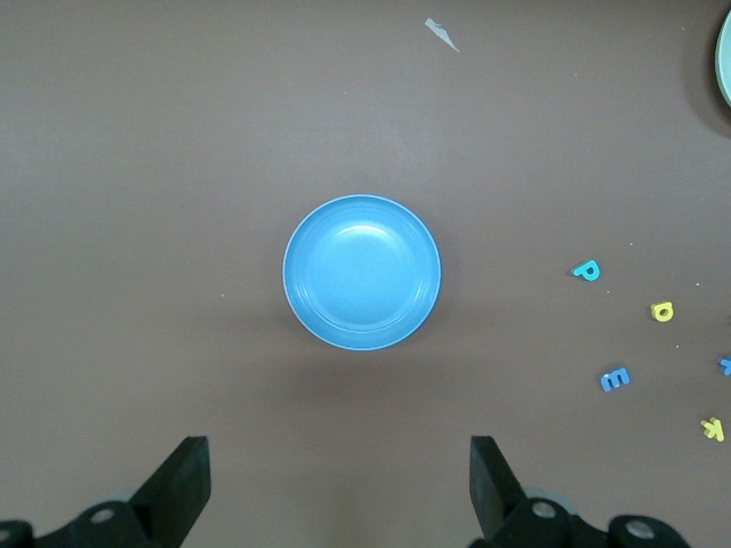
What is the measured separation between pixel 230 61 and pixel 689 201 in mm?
609

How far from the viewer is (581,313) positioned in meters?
0.588

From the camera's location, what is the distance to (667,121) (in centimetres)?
55.3

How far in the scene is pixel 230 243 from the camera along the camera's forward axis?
573 mm

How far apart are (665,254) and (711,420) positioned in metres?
0.246

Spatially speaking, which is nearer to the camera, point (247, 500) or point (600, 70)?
point (600, 70)

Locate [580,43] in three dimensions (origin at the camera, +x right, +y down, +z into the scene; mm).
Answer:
(261, -290, 540)

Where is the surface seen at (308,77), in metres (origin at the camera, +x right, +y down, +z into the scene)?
(-0.074, -0.249, 0.544)

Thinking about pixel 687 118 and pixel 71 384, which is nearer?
pixel 687 118

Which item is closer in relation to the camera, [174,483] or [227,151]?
[174,483]

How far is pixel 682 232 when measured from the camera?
572 millimetres

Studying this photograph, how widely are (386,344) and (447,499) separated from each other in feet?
0.825

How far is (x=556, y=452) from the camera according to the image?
61.4cm

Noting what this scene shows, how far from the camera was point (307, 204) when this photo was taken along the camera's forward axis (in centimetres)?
56.6

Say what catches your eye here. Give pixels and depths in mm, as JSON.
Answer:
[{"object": "blue plate", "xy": [361, 272], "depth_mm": 573}]

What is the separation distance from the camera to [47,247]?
57.3cm

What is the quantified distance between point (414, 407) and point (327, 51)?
471mm

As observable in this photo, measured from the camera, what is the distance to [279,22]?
0.534 m
